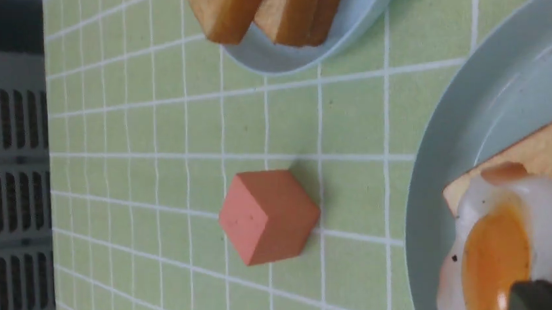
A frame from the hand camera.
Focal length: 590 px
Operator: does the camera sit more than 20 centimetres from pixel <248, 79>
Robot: yes
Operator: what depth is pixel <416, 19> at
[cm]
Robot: approximately 26.2 centimetres
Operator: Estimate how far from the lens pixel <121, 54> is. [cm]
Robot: approximately 51.4 centimetres
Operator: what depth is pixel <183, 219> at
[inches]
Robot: approximately 17.3 inches
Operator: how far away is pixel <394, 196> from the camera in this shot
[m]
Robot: approximately 0.274 metres
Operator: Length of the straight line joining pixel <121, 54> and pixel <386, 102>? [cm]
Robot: approximately 30.2 centimetres
